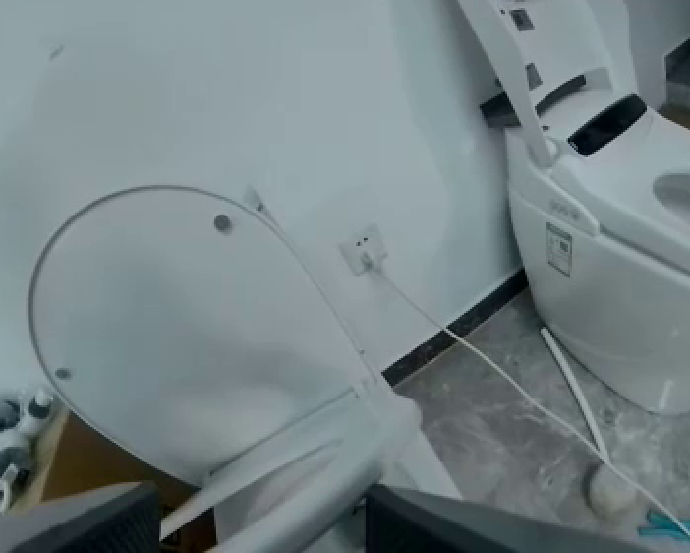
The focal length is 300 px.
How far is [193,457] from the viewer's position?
0.35 meters

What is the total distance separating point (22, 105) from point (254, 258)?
457 millimetres

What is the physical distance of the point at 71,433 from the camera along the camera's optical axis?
290 mm

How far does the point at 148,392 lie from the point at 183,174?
34.3 centimetres

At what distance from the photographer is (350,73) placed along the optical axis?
48.8 centimetres

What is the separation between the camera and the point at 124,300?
251 mm

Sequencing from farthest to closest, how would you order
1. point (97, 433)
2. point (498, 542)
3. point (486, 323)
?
point (486, 323), point (97, 433), point (498, 542)

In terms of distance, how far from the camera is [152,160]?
397 mm

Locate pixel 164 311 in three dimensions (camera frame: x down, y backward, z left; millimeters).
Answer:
(32, -271, 188)

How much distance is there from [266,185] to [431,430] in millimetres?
688

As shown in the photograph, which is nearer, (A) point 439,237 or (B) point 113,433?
(B) point 113,433

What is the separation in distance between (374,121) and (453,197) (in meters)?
0.25

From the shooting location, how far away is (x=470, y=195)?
0.70 meters

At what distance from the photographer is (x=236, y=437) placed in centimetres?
36.8

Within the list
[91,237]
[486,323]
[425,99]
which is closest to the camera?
[91,237]

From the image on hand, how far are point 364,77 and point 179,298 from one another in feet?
1.57

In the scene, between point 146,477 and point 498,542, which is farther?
point 146,477

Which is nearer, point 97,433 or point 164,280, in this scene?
point 164,280

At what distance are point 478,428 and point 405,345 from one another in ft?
0.92

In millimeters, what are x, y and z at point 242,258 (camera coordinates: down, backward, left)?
(-20, -288, 101)

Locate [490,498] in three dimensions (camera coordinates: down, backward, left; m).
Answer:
(0.457, -0.540, -0.353)

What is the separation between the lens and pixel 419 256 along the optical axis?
699 millimetres

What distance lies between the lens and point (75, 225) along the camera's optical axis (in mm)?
213
